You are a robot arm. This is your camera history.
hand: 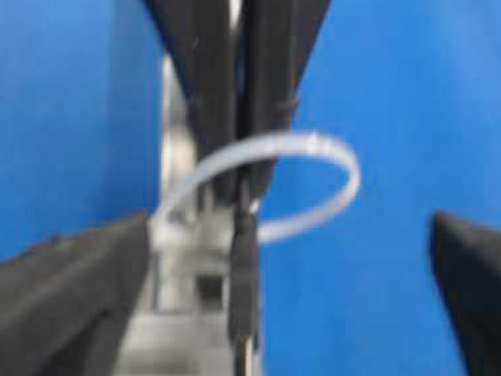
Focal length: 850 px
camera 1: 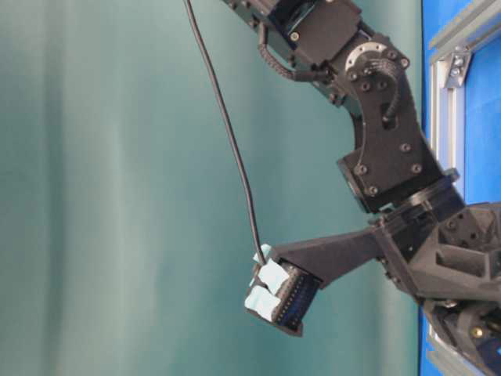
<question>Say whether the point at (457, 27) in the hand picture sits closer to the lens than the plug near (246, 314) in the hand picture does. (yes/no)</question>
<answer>no</answer>
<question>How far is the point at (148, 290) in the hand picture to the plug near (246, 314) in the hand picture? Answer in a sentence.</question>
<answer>The vector from the point at (148, 290) in the hand picture to the plug near (246, 314) in the hand picture has a length of 1.5 inches.</answer>
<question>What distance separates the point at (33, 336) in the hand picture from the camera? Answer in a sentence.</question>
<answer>The point at (33, 336) in the hand picture lies at roughly 4.0 inches from the camera.</answer>
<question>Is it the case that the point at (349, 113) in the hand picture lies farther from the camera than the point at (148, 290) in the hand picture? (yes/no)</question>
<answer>yes</answer>
